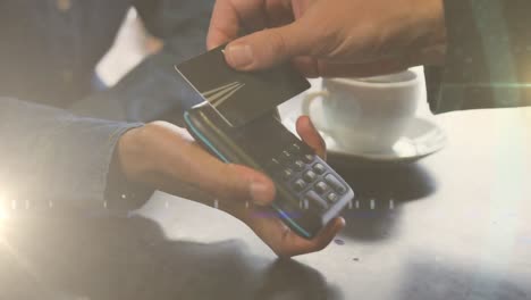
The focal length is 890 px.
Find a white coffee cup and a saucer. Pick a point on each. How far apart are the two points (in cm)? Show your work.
White coffee cup: pixel (365, 109), depth ≈ 74.8 cm
Saucer: pixel (401, 150), depth ≈ 76.4 cm
Gap across the image ≈ 4.7 cm
Depth gap = 76.4 - 74.8 = 1.6 cm
Total distance = √(gap across the image² + depth gap²) = √(4.7² + 1.6²) = 5.0 cm
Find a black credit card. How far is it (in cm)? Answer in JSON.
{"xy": [239, 86], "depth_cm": 60.6}
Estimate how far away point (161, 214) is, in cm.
65.4
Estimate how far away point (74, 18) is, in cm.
98.2
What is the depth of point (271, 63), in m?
0.627
